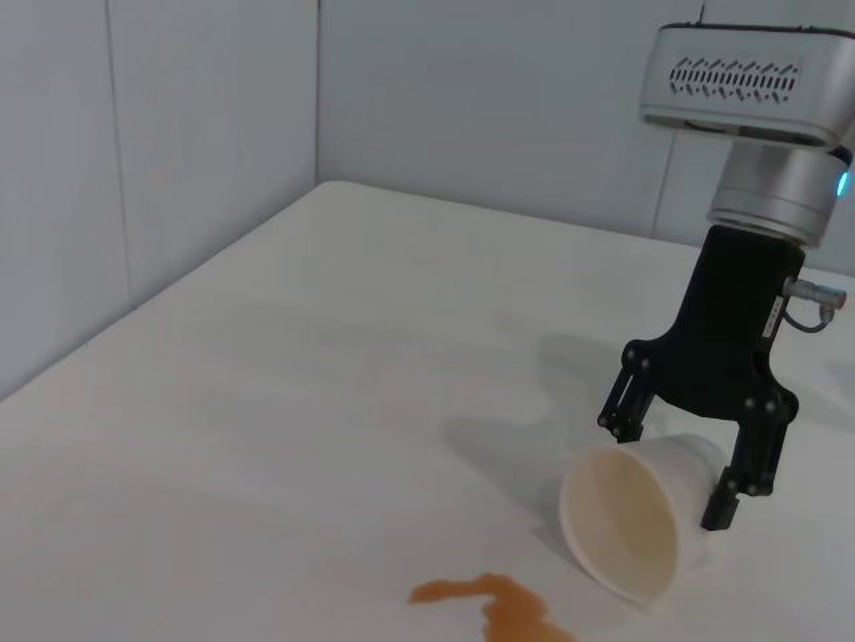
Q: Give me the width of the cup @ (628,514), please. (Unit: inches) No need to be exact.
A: 3in
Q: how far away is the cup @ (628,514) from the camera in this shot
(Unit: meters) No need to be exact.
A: 0.43m
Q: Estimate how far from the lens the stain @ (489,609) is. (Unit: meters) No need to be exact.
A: 0.40m
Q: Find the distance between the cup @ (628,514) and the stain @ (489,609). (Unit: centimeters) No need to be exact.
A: 9cm
